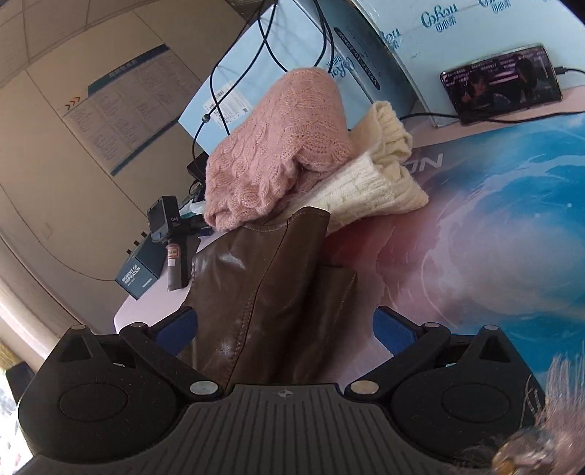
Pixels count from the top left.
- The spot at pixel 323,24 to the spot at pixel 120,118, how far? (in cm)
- 205.2 centimetres.
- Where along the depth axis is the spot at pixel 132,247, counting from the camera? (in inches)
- 69.5 inches.
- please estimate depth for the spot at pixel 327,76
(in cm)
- 23.9 centimetres.
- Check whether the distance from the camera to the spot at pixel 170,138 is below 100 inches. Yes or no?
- Yes.
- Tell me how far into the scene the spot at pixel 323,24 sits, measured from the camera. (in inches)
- 10.9 inches.
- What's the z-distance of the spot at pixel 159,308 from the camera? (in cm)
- 51.4 centimetres.
